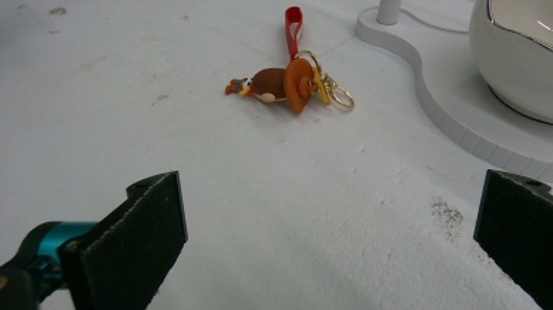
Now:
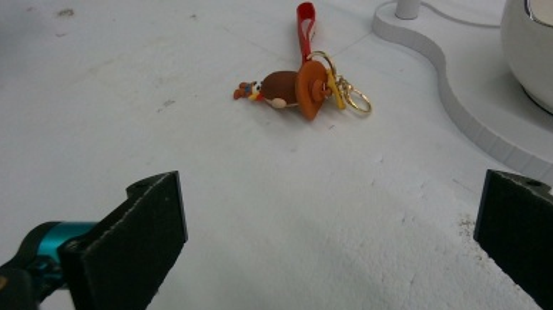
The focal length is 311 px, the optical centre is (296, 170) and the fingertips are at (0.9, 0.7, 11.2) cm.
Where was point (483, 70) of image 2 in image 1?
[455, 71]
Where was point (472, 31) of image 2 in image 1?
[445, 36]
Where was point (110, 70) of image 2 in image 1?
[104, 66]
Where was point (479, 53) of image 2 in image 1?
[451, 56]
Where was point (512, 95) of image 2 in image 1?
[479, 93]
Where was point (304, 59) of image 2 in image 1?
[292, 58]
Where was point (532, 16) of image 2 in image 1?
[493, 21]
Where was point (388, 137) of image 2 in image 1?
[369, 129]
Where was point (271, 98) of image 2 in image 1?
[261, 93]
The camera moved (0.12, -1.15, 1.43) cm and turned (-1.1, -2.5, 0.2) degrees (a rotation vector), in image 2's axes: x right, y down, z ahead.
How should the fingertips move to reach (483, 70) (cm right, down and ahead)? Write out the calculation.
Match in image 1: (455, 71)
Lens distortion: small
Corrected for the turn = (455, 71) rotated by (1.1, 2.5, -0.2) degrees = (473, 61)
Shift in x = 473 - 483 = -10 px
Pixels from centre = 473 - 296 = 177 px
Depth = (focal length * move right - pixels from centre * move ahead) / shift = (311 * 0.12 - 177 * 1.43) / (-10) = (37.32 - 253.11) / (-10) = -215.79 / (-10) = 21.6 cm
Right of the camera ~ 13.2 cm
Down from the camera ~ -7.0 cm
From the fingertips = (right, down, depth) - fingertips = (13.2, -7.0, 21.6) - (0.9, 0.7, 11.2) = (12.3, -7.7, 10.4) cm
If I closed now, would that point be between the fingertips? no
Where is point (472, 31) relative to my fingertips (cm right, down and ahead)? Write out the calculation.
Match in image 1: (445, 36)
Lens distortion: small
Corrected for the turn = (445, 36) rotated by (1.1, 2.5, -0.2) degrees = (463, 25)
Shift in x = 463 - 472 = -9 px, too small to triangulate
Depth ~ 25.9 cm
Right of the camera ~ 14.8 cm
Down from the camera ~ -11.7 cm
From the fingertips = (right, down, depth) - fingertips = (14.8, -11.7, 25.9) - (0.9, 0.7, 11.2) = (13.9, -12.4, 14.7) cm
If I closed now, would that point be between the fingertips? no
